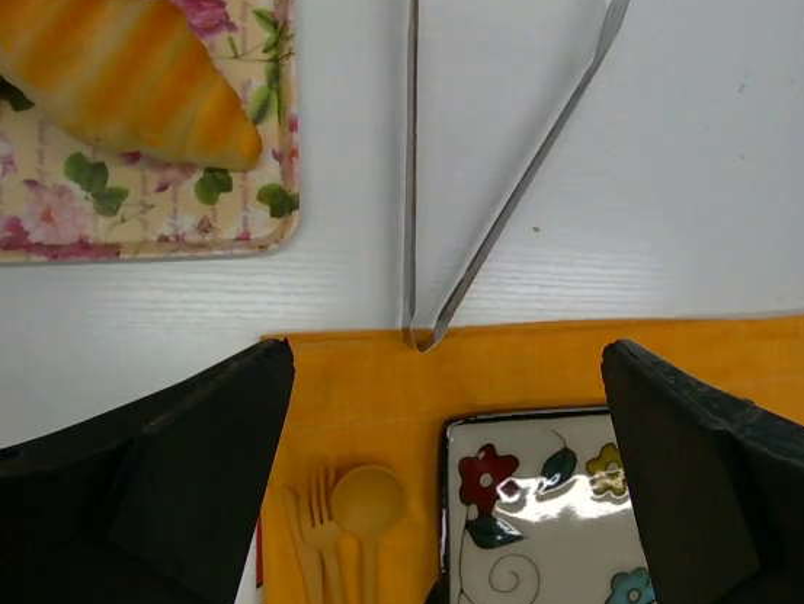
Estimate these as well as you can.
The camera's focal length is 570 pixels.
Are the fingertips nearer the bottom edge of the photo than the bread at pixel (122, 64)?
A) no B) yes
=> B
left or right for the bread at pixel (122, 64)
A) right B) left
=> B
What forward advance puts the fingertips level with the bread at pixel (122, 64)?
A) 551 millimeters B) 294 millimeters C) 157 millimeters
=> C
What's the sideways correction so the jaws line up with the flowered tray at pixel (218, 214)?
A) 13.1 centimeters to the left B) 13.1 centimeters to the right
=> A
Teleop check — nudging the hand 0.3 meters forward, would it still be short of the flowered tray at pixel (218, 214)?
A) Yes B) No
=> B
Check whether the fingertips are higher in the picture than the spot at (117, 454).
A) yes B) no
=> A
